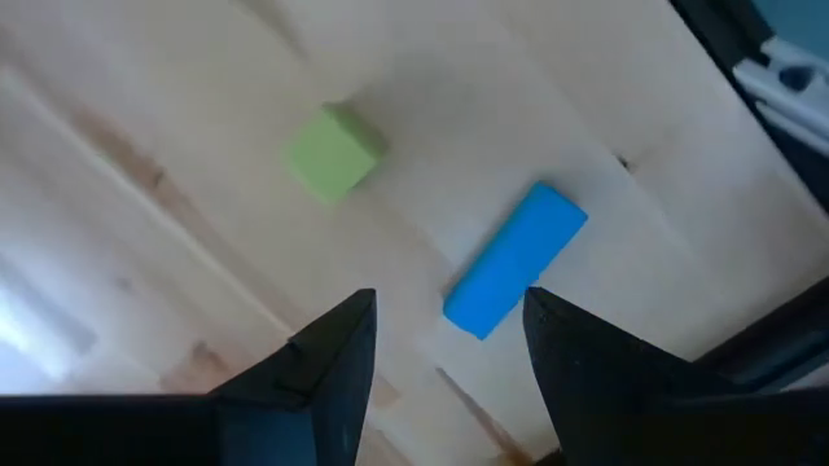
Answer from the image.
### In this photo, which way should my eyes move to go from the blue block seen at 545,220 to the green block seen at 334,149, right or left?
left

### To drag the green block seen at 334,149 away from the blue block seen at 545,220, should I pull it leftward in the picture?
yes

